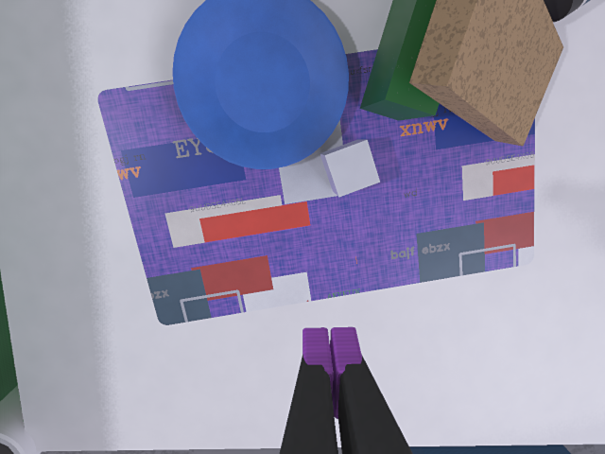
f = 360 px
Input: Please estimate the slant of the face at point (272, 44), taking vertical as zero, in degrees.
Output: 90
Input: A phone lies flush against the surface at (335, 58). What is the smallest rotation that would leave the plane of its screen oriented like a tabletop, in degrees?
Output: 30
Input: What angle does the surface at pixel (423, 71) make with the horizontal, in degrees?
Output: 50
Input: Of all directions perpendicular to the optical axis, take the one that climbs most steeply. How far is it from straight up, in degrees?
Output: 76
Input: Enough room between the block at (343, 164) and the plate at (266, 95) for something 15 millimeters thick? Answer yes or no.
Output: no
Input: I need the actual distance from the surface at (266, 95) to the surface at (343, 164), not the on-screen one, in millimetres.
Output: 116
